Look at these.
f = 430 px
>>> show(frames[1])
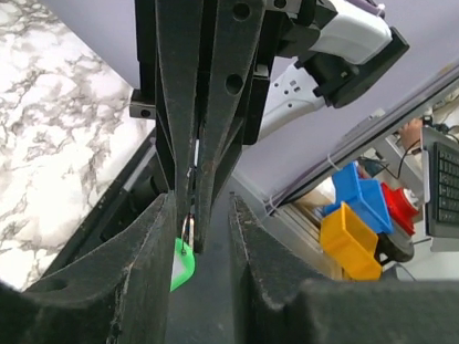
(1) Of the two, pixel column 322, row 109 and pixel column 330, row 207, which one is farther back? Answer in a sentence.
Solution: Comparing pixel column 322, row 109 with pixel column 330, row 207, the object at greater depth is pixel column 330, row 207.
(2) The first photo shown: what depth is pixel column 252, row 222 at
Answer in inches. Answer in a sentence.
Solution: Pixel column 252, row 222 is at a depth of 4.6 inches.
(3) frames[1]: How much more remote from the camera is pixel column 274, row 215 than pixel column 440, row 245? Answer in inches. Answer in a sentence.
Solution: Behind pixel column 440, row 245, at a greater camera distance, sits pixel column 274, row 215, by 11.9 inches.
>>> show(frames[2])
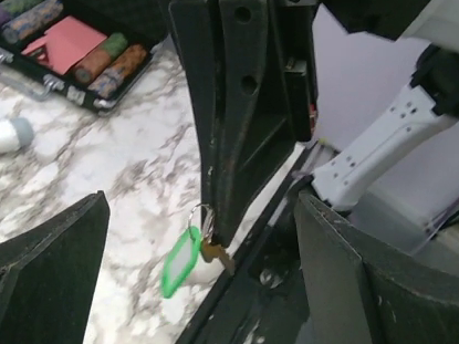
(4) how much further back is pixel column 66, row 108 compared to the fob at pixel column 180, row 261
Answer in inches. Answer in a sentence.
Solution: The depth gap between the fob at pixel column 180, row 261 and the farther pixel column 66, row 108 is 20.4 inches.
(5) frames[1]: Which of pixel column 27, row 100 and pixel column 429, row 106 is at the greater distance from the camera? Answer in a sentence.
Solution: In terms of distance to the camera, between pixel column 27, row 100 and pixel column 429, row 106 the larger belongs to pixel column 429, row 106.
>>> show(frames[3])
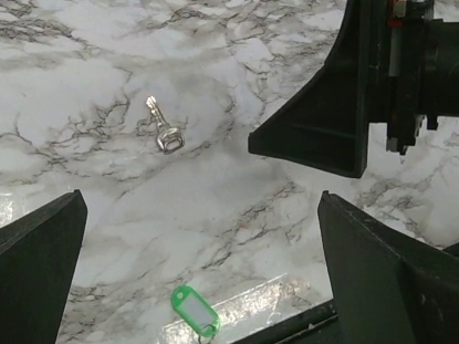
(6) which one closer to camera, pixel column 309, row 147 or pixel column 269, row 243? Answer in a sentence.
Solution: Looking at pixel column 309, row 147 and pixel column 269, row 243, what sits nearer the lens is pixel column 309, row 147.
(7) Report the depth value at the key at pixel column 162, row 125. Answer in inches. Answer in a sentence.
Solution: In camera coordinates, the key at pixel column 162, row 125 has a depth of 15.3 inches.
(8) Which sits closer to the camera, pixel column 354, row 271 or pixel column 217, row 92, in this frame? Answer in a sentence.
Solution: The nearer to the camera, of pixel column 354, row 271 and pixel column 217, row 92, is pixel column 354, row 271.
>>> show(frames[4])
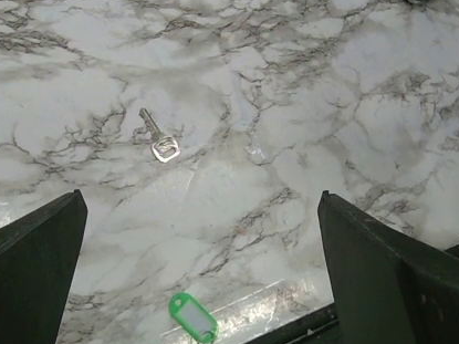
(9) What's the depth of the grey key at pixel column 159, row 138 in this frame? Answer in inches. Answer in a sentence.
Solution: From the lens, the grey key at pixel column 159, row 138 is about 15.4 inches away.
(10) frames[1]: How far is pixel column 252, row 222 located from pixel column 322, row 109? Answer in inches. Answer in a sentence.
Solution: Between pixel column 252, row 222 and pixel column 322, row 109, the distance is 30.4 inches.
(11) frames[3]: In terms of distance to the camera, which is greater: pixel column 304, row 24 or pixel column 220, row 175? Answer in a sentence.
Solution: Of the pair pixel column 304, row 24 and pixel column 220, row 175, the one farther out is pixel column 304, row 24.
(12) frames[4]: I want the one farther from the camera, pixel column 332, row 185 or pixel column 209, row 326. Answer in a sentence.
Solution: Depth comparison of pixel column 332, row 185 and pixel column 209, row 326: the farther is pixel column 332, row 185.
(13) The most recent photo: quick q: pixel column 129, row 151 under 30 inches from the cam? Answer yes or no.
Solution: Yes
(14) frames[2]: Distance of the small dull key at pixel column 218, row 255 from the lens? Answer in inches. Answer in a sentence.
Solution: The camera depth at the small dull key at pixel column 218, row 255 is 8.8 inches.
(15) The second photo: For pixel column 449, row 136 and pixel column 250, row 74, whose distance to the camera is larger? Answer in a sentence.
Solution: Of the pair pixel column 449, row 136 and pixel column 250, row 74, the one farther out is pixel column 449, row 136.
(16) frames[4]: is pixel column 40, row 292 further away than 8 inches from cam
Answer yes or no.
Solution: No
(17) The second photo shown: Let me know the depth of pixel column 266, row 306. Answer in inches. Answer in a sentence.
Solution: The distance between the lens and pixel column 266, row 306 is 25.4 inches.
